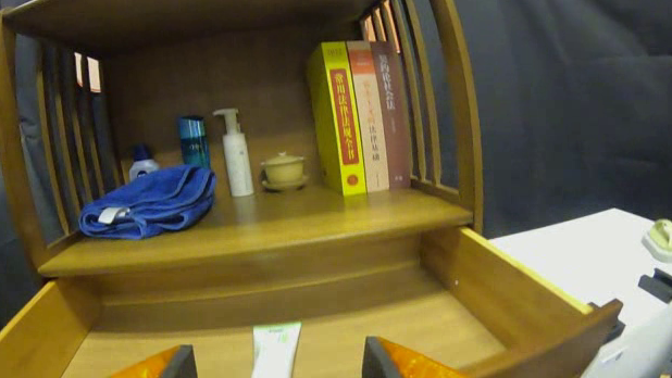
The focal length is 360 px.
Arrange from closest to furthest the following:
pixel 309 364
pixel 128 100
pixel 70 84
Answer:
pixel 309 364 < pixel 70 84 < pixel 128 100

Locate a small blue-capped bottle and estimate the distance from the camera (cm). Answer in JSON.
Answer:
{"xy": [141, 161], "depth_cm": 61.6}

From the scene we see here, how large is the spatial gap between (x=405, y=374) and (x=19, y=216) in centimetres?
44.3

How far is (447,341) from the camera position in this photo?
1.125ft

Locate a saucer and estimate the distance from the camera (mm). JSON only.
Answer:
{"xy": [284, 171], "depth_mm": 633}

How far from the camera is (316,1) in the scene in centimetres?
55.3

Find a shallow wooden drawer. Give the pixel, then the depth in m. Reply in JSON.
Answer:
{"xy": [27, 348], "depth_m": 0.228}

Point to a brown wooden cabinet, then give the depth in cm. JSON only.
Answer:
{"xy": [235, 130], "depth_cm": 65.1}

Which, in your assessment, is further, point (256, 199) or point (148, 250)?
point (256, 199)

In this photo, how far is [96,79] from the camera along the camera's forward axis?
1.865ft

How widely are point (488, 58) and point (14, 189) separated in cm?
126.8

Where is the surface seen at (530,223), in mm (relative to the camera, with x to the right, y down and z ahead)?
(722, 129, 1171)

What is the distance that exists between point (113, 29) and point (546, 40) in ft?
4.47

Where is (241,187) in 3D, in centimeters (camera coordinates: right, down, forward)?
(-18.0, -0.5, 66.7)

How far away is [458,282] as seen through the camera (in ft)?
1.38

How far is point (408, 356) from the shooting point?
0.407 ft

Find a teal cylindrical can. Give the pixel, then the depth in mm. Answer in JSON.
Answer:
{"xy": [194, 140], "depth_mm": 611}

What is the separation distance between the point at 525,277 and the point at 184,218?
1.365 feet

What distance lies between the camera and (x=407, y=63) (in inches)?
20.68

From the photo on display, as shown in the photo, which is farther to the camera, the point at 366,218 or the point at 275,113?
the point at 275,113

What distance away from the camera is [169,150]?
2.183 feet

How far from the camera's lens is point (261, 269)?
48.4 centimetres
